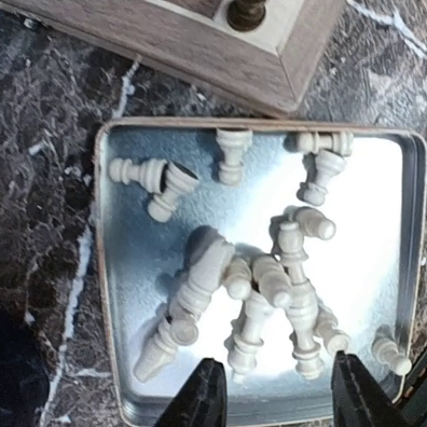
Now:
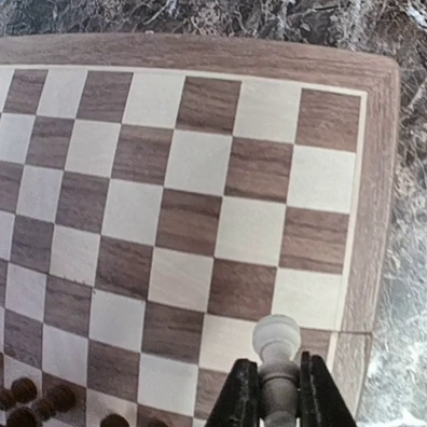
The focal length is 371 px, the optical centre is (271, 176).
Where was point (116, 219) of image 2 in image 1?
out of view
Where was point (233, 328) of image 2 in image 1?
out of view
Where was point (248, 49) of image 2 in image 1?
out of view
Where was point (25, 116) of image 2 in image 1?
out of view
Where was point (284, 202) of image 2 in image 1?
out of view
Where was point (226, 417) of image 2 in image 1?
on the gripper
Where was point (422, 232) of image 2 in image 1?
out of view
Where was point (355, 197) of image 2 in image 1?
out of view
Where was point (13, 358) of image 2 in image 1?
out of view
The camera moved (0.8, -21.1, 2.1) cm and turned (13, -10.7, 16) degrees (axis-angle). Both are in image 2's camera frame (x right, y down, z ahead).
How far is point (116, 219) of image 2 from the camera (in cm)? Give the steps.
In image 1: out of view, so can't triangulate
Depth by eye ~ 17.7 cm
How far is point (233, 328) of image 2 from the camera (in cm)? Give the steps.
In image 1: out of view, so can't triangulate
Depth by eye ~ 16.6 cm
